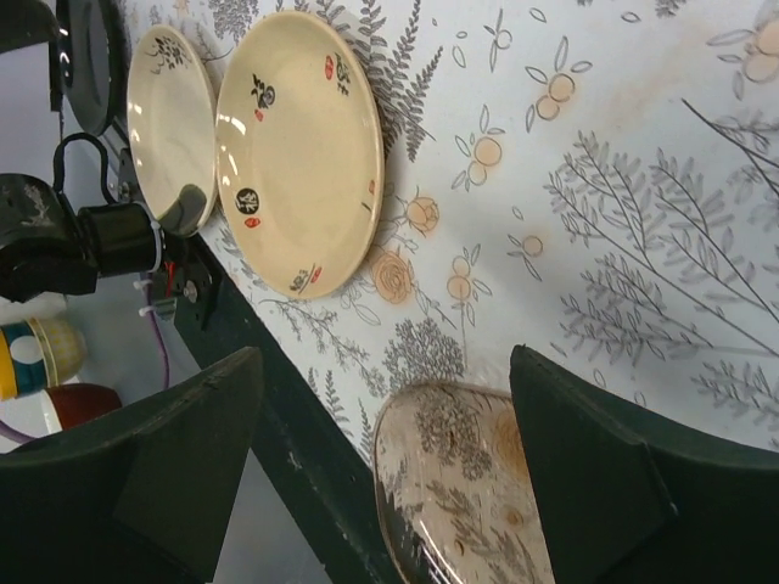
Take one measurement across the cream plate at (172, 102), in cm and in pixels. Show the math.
Real span ≈ 14.9 cm
Opposite edges: (170, 27), (172, 231)
Span in the image = √((172 - 170)² + (231 - 27)²) = 204 px
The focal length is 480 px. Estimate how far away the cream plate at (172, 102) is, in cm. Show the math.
Depth = focal length × real span / span in the image = 480 × 14.9 / 204 = 35.1 cm
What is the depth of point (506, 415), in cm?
21.5
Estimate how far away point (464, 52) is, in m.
0.194
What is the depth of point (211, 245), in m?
0.382
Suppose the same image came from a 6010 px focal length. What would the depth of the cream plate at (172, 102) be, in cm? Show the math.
Depth = focal length × real span / span in the image = 6010 × 14.9 / 204 = 439.0 cm
